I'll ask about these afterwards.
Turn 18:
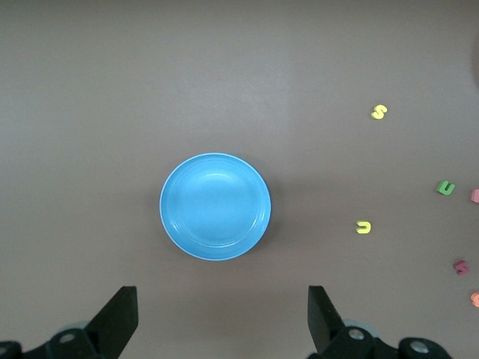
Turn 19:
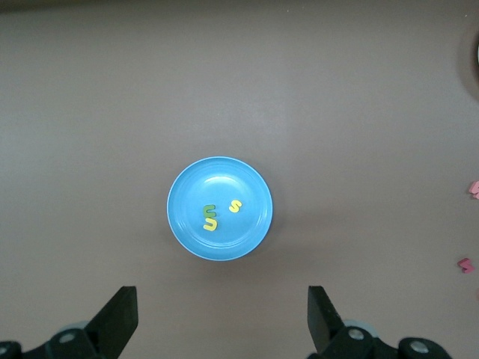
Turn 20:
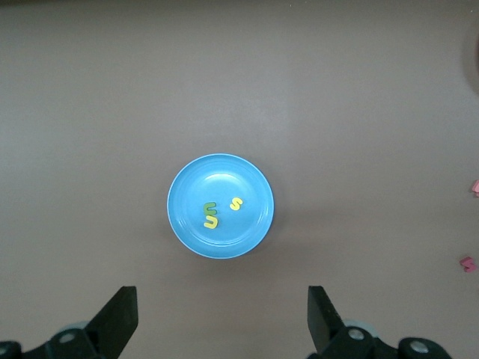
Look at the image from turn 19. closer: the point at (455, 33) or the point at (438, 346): The point at (438, 346).
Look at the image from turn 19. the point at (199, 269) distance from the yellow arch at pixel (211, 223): 10cm.
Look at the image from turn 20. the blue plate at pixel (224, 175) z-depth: 55cm.
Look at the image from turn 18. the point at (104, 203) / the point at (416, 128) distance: 59cm.
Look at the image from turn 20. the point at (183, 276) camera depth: 58cm.
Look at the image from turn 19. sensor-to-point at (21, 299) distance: 59cm.
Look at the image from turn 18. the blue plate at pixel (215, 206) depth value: 54cm.
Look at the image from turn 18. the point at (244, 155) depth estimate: 53cm.
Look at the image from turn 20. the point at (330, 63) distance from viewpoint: 54cm.
